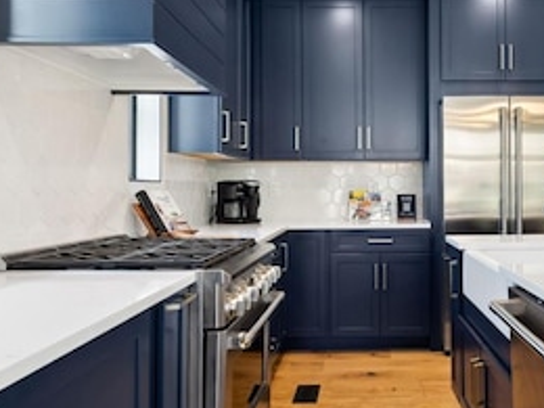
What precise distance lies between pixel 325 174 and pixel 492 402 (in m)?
3.02

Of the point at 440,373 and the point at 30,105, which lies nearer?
the point at 30,105

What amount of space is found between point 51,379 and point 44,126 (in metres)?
1.39

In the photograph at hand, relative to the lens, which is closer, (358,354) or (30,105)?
(30,105)

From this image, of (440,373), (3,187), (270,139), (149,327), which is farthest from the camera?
(270,139)

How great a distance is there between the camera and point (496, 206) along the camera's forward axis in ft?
13.6

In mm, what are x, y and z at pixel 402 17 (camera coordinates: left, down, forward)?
(-969, -1366, 4573)

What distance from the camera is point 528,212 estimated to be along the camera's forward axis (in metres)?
4.11

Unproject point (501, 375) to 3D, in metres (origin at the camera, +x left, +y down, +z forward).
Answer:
(-0.75, 0.56, 1.98)

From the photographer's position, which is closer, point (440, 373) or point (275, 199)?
point (440, 373)

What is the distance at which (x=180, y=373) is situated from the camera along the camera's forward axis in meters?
1.83

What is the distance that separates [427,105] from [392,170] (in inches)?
25.5

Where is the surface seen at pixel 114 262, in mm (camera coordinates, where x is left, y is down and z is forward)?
(447, 171, 1968)

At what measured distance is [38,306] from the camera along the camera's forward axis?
4.63 feet

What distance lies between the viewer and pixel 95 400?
4.35 feet

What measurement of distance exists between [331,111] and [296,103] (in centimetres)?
27

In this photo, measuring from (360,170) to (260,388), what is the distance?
261 cm

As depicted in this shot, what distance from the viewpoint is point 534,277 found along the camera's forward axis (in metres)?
1.58

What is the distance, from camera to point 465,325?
2.65m

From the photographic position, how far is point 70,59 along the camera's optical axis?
2.35 metres

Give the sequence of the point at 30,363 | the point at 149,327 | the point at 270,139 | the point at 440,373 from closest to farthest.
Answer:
the point at 30,363, the point at 149,327, the point at 440,373, the point at 270,139

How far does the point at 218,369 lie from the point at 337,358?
2.44 metres

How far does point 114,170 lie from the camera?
9.71ft
